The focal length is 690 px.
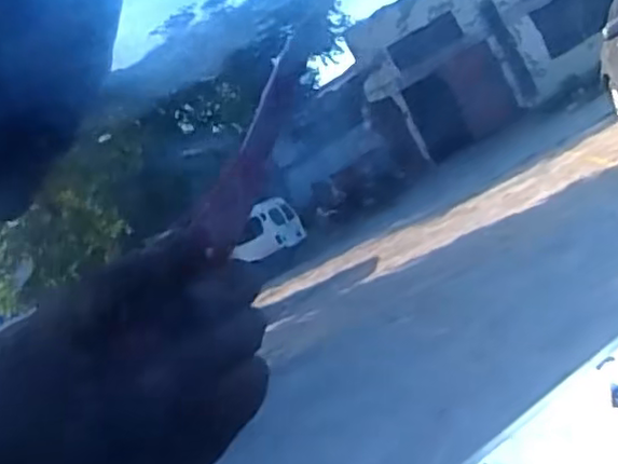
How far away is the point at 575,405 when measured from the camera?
108.7 centimetres

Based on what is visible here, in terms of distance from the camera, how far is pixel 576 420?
1077mm

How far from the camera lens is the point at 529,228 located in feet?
0.860

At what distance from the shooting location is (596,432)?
3.536 ft

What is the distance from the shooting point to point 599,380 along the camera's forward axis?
1106 mm

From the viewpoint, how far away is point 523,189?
0.851 ft

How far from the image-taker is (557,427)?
1064 mm
